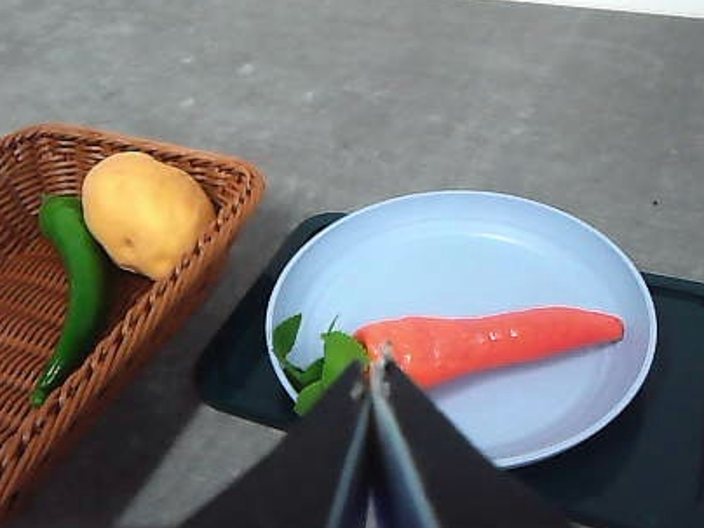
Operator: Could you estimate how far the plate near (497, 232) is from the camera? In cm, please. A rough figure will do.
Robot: 47
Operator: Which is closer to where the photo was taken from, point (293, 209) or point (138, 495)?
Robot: point (138, 495)
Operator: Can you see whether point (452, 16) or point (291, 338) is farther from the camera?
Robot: point (452, 16)
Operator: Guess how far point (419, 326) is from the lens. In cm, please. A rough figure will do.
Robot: 37
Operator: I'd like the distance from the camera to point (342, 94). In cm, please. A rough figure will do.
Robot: 65
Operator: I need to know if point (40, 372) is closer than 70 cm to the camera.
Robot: Yes.
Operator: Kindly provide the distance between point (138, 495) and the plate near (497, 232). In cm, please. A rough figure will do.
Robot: 24
